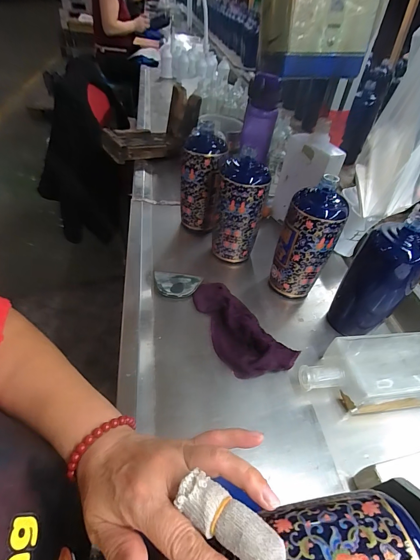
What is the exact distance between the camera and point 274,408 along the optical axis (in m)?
0.36

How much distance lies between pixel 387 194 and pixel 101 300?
3.570ft

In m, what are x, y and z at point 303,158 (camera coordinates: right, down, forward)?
(0.173, -0.221, 0.583)

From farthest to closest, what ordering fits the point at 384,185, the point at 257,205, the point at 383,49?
1. the point at 383,49
2. the point at 257,205
3. the point at 384,185

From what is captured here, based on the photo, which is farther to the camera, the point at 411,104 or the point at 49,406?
the point at 411,104

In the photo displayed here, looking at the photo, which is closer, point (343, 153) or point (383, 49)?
point (343, 153)

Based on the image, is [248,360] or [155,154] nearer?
[248,360]

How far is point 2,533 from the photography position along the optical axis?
0.17m

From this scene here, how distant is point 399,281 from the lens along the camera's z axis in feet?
1.29

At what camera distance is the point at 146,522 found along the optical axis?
17.1 cm

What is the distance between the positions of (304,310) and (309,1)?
0.44 meters

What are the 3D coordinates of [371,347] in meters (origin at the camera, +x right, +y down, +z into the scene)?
(0.215, 0.092, 0.393)

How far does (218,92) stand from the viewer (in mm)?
1050

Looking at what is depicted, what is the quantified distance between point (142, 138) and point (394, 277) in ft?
2.43

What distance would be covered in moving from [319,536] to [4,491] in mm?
196

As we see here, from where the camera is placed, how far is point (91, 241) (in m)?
1.39

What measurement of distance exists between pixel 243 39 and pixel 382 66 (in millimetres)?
1014

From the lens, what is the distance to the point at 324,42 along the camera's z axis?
47.7cm

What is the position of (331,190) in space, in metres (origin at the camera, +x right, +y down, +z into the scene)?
(0.163, -0.117, 0.416)

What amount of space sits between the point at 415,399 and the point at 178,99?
910 mm

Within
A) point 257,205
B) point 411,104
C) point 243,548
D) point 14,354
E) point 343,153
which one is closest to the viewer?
point 243,548

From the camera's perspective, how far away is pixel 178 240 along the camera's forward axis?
0.63m

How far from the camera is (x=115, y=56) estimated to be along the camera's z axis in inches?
89.09
